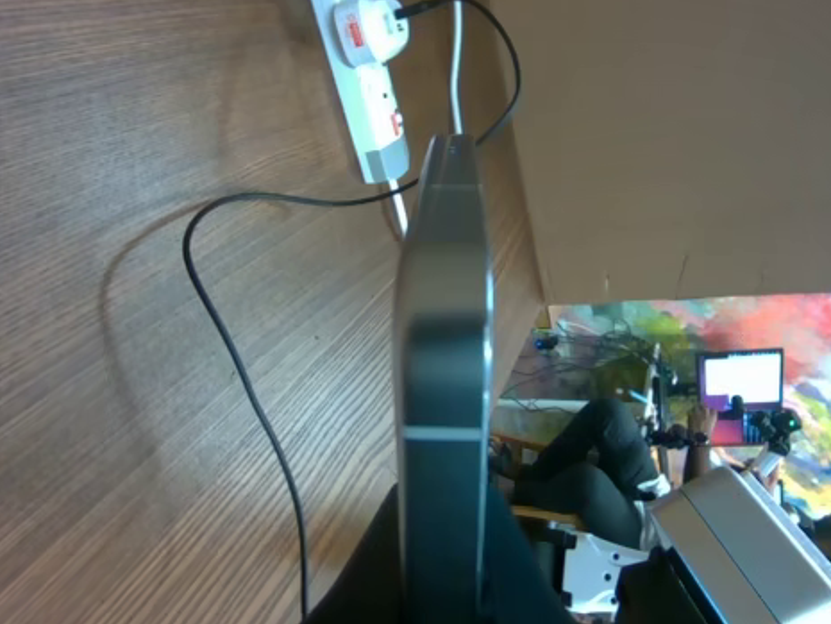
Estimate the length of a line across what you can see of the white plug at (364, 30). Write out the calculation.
True size ≈ 5.1 cm
Edge pixels: (340, 39), (400, 19)
Size in pixels = √((400 − 340)² + (39 − 19)²) = 63 px
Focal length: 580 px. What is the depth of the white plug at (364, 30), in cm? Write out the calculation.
Depth = focal length × true size / size in pixels = 580 × 5.1 / 63 = 47.0 cm
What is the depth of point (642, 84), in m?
0.785
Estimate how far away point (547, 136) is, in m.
0.874
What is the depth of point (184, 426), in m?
0.351
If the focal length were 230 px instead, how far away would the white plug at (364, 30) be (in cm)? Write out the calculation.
Depth = focal length × true size / size in pixels = 230 × 5.1 / 63 = 18.6 cm
